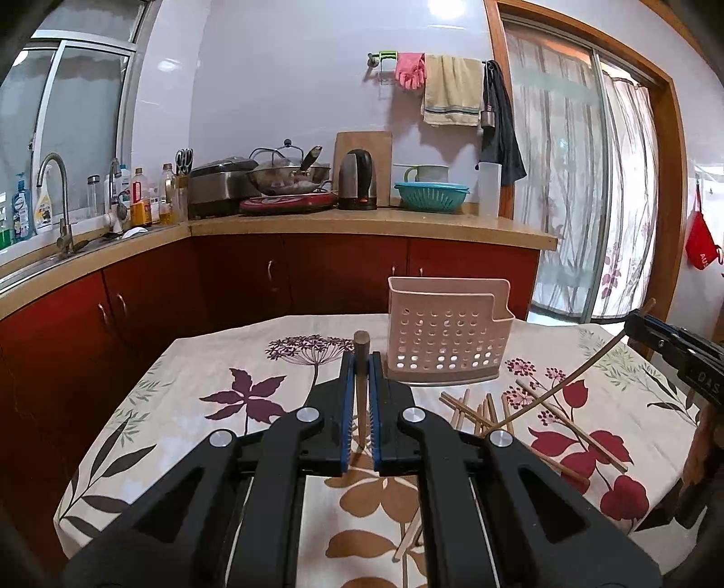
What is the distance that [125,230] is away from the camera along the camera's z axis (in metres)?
0.829

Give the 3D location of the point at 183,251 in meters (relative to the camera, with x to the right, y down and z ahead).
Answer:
(-0.593, -0.136, 0.785)

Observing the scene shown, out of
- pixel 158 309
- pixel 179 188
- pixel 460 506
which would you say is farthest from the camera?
pixel 179 188

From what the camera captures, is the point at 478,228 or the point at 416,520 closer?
the point at 416,520

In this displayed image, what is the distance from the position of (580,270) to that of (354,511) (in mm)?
1692

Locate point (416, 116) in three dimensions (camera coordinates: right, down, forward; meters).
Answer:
(0.243, -0.787, 1.051)

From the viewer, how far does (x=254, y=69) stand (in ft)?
3.486

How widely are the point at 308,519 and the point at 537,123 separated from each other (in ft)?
5.738

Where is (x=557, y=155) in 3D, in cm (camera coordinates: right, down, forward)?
(106.8, -74.3, 110.5)

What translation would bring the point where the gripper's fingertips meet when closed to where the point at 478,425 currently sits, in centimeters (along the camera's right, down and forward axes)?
(14.8, 13.3, 17.0)

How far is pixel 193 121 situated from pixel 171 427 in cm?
170.7

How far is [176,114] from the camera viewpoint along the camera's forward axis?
1091 mm

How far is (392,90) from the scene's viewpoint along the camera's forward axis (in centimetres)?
102.2

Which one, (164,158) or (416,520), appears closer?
(416,520)

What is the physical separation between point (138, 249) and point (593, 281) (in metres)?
2.104

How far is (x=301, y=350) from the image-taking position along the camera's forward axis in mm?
472

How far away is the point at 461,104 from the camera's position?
921mm

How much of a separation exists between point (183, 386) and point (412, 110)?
1.288 m

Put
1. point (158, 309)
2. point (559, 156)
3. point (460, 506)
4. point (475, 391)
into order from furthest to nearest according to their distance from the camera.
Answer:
point (559, 156), point (158, 309), point (475, 391), point (460, 506)

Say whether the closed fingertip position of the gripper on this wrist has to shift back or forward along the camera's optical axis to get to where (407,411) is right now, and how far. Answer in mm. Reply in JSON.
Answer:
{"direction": "back", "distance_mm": 50}

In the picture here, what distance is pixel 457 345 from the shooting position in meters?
0.362

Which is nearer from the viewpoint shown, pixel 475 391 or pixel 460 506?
pixel 460 506

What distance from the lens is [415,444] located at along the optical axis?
0.232 feet

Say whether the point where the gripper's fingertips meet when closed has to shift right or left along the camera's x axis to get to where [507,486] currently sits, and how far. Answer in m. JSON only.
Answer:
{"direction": "right", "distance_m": 0.035}

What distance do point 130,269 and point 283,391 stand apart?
596mm

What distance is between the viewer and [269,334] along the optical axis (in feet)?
1.763

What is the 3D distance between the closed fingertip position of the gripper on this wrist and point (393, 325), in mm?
232
